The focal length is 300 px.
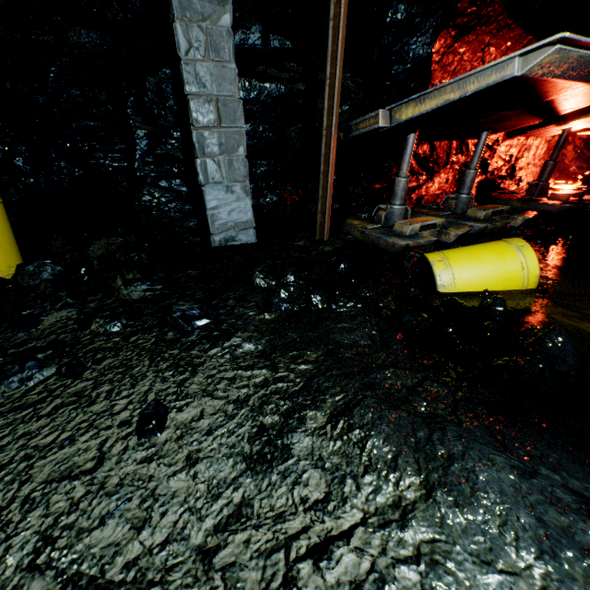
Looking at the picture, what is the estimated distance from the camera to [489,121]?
4.73m

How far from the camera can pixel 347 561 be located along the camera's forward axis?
3.42 ft

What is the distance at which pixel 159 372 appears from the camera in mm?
2125

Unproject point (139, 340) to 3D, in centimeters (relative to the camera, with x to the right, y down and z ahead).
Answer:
(-134, 39, 254)

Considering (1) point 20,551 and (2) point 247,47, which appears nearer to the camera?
(1) point 20,551

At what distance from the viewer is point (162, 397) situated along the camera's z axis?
1902mm

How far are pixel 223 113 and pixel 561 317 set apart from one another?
4989mm

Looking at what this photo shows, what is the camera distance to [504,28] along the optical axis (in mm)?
5625

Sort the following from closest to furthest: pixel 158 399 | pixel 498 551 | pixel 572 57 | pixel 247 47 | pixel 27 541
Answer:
pixel 498 551 → pixel 27 541 → pixel 158 399 → pixel 572 57 → pixel 247 47

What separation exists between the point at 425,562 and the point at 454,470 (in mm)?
433

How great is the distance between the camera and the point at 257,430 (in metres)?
1.68

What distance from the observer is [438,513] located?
1.19 meters

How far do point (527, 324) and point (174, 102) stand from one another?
5.75 m

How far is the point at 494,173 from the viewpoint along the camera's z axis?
9.36 meters

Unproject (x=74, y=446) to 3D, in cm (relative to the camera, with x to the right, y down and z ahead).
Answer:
(-116, 79, 155)

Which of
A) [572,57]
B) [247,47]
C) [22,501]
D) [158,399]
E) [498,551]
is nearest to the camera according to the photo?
[498,551]

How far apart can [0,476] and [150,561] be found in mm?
909

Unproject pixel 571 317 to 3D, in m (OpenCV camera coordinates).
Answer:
(2.81, 0.23, 3.01)

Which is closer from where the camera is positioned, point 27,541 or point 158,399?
point 27,541

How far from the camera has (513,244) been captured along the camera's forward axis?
367 cm

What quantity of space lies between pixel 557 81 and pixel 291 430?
4332 mm

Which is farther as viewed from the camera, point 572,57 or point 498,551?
point 572,57

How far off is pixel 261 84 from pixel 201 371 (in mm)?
4945
